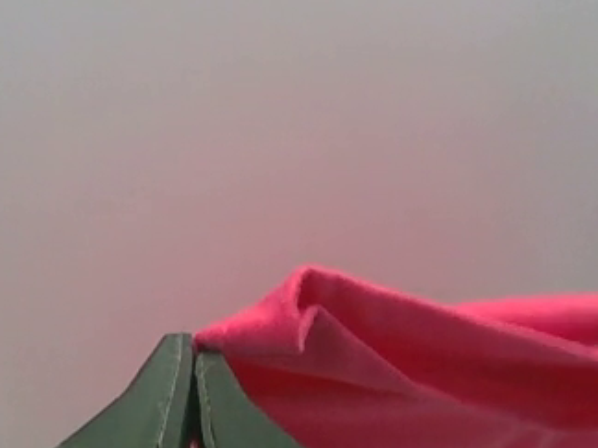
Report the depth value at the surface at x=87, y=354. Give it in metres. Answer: I'd estimate 0.471 m.
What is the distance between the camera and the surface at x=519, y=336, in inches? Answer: Around 6.5 in.
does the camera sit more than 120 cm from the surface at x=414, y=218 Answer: no
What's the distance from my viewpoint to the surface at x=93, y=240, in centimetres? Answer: Approximately 46.2 cm.
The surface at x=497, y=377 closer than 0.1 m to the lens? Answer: no
